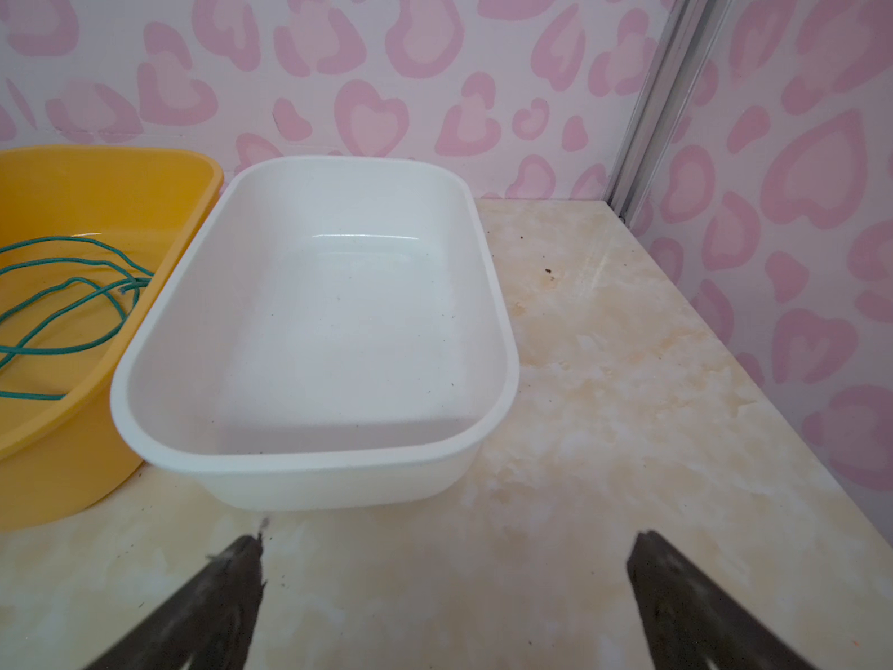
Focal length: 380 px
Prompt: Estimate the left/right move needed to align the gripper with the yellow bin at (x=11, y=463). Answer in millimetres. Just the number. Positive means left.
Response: 147

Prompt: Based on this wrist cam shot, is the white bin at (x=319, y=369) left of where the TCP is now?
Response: Yes.

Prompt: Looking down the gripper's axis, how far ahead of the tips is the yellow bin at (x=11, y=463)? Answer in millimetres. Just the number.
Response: 38

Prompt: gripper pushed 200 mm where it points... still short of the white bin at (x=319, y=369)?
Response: No.

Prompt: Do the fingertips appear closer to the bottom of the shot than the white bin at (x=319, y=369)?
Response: Yes.

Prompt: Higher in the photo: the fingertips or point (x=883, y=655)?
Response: The fingertips.

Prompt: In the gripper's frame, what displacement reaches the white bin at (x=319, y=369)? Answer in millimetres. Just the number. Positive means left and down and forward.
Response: [76, 33, 141]

